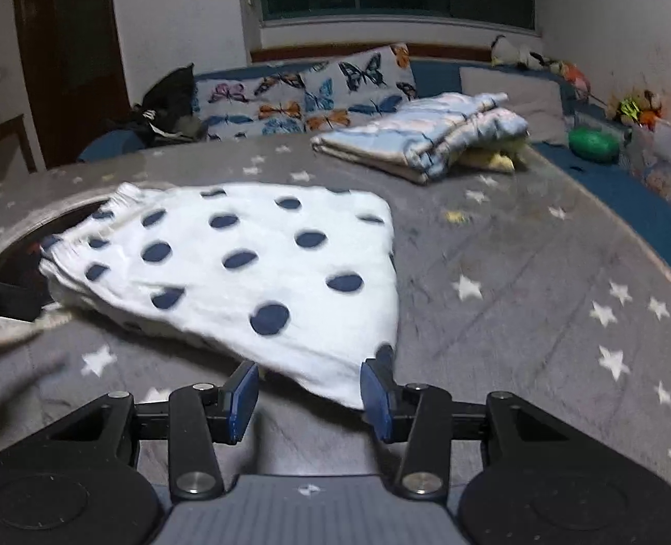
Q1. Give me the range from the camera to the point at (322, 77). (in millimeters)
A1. 1759 mm

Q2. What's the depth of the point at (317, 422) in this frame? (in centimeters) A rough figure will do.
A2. 17 cm

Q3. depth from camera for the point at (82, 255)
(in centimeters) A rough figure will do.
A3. 23 cm

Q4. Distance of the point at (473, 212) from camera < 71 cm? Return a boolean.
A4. true

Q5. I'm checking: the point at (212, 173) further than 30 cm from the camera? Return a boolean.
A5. true

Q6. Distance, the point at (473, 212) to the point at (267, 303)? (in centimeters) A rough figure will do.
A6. 23 cm

